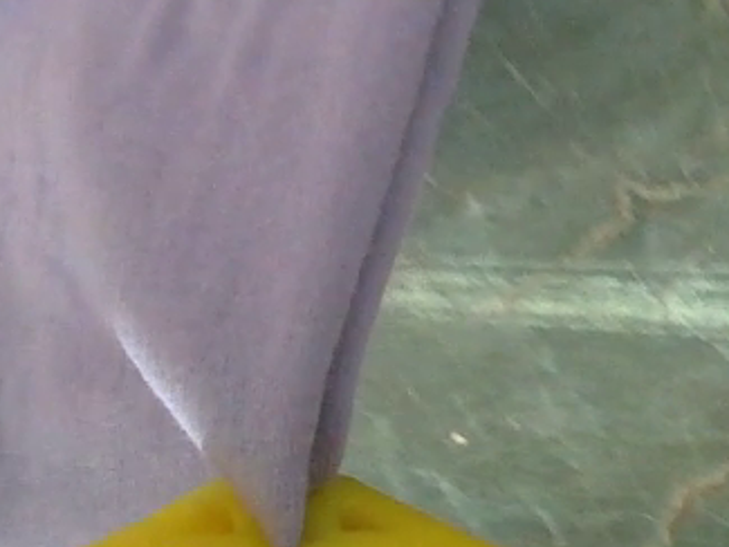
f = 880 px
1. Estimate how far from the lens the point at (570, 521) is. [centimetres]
Its depth is about 22.9 centimetres.
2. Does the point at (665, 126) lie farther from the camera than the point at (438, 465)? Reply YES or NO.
NO
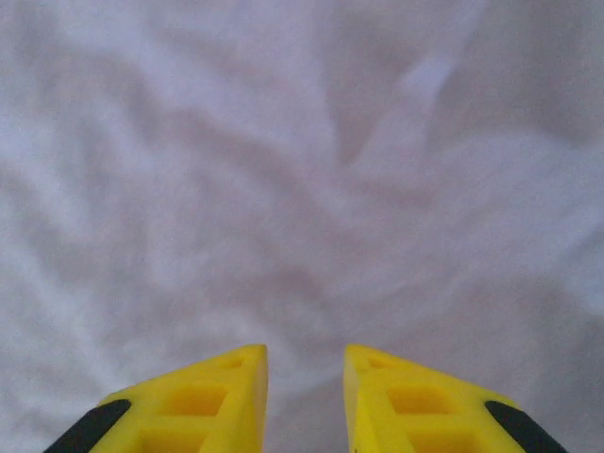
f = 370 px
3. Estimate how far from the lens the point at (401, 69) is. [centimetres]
Its depth is about 10.4 centimetres.
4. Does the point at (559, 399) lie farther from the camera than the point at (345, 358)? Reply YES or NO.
YES
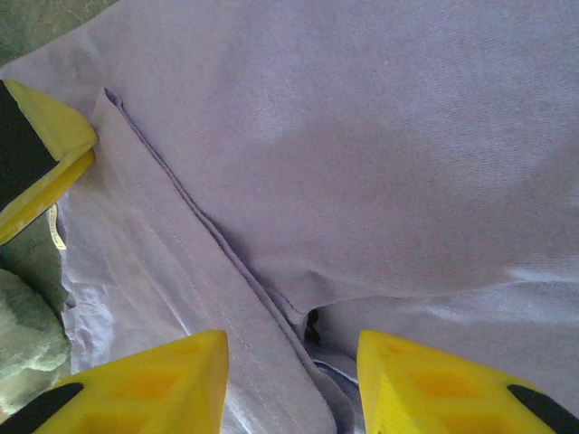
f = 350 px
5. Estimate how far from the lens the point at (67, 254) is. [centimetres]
Its depth is about 26.6 centimetres.
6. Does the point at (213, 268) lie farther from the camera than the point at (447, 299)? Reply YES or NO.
YES
